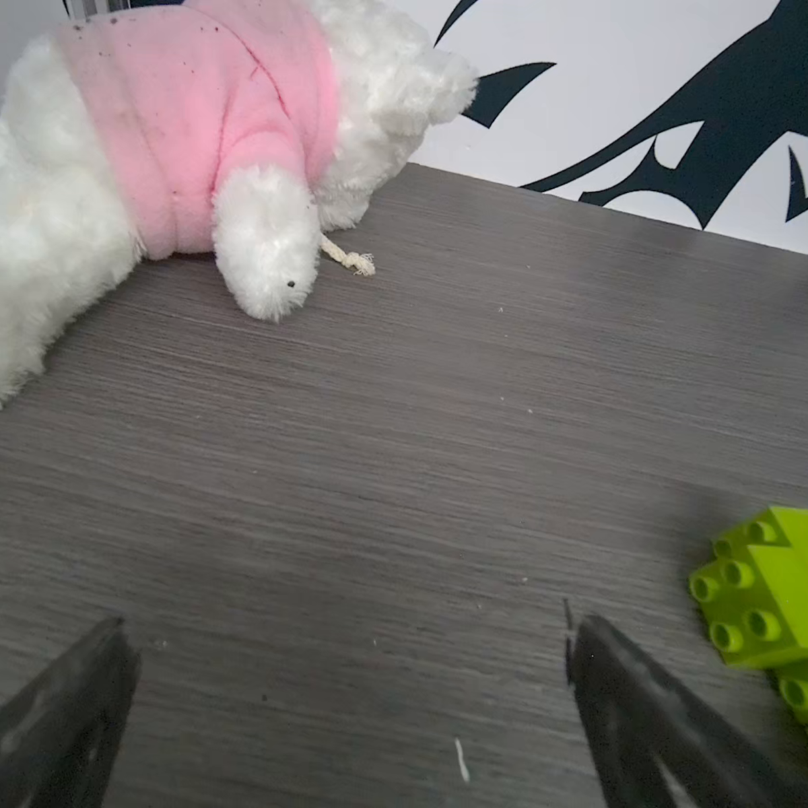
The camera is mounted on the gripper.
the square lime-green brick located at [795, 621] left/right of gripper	right
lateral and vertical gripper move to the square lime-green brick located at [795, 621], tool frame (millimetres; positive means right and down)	[153, 47]
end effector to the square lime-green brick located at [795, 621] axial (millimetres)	40
